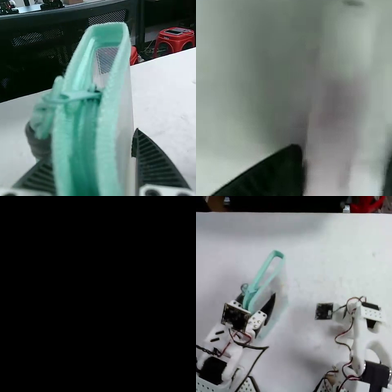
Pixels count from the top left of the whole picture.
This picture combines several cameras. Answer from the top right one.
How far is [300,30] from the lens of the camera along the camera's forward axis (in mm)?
127

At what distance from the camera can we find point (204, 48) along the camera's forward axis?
13.3 cm

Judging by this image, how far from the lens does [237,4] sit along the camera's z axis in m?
0.126

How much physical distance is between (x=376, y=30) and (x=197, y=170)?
0.076 metres

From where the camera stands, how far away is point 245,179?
0.116m

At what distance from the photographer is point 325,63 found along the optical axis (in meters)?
0.129

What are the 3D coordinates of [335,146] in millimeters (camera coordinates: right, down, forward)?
(13, 15, 136)

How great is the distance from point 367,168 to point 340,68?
38 mm

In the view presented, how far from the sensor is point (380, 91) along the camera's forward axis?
0.132 m

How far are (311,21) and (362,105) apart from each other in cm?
2.9

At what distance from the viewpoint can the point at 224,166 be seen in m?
0.151

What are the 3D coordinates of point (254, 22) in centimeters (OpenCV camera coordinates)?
(-1.1, -2.1, 12.8)

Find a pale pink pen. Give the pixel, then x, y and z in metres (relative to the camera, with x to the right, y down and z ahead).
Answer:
[337, 102], at (0.013, 0.001, 0.131)

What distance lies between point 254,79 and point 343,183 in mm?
42

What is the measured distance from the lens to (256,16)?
0.127 meters
